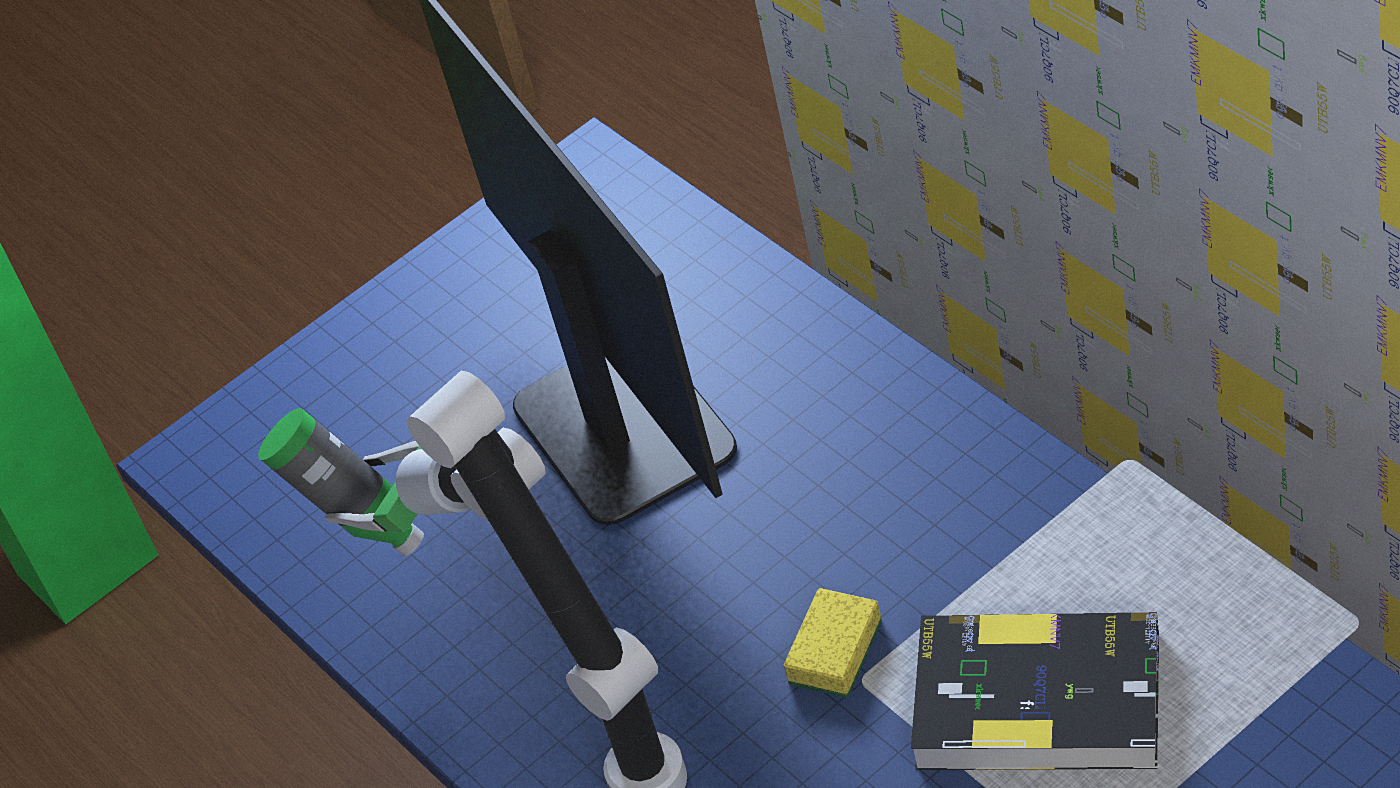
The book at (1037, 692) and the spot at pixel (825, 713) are 0.2 m apart.
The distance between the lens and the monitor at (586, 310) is 2.9 m.
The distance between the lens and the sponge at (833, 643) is 2.8 m.
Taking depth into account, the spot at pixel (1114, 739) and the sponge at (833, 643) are 0.3 m apart.
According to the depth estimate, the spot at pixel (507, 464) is 2.5 m from the camera.
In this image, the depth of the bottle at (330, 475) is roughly 2.8 m.
